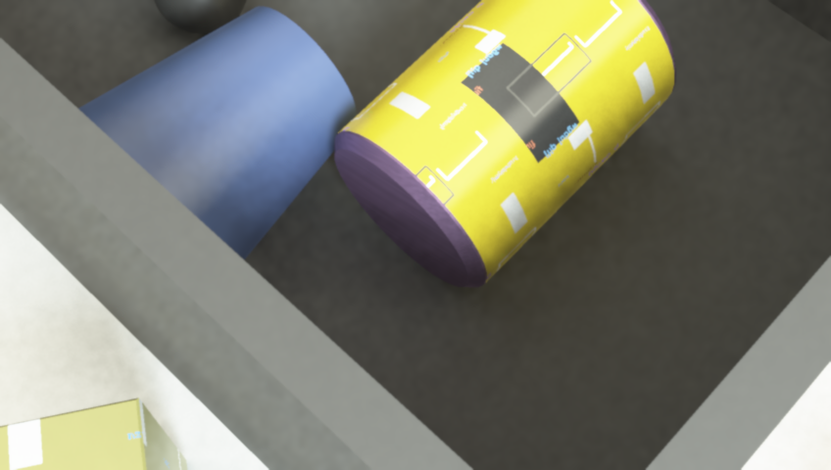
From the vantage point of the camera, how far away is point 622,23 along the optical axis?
0.382m

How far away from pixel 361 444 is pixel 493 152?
0.528ft

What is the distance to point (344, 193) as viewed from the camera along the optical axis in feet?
1.448

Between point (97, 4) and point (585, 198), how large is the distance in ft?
0.742

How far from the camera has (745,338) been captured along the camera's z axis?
0.412 meters

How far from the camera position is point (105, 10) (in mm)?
483

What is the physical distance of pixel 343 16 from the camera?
18.87 inches

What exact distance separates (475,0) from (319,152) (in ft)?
0.408

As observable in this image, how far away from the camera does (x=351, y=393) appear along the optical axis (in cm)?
23.1

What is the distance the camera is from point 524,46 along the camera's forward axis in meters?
0.376

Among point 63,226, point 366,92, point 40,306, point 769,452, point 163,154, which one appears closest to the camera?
point 63,226

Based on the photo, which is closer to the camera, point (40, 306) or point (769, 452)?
point (769, 452)

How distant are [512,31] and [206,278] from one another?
17.6cm

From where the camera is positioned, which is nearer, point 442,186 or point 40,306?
point 442,186

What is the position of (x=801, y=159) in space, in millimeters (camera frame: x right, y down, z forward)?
(153, -30, 445)

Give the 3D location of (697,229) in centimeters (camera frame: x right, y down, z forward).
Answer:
(10.9, -0.2, 43.2)

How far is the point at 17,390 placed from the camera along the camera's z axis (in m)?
0.410
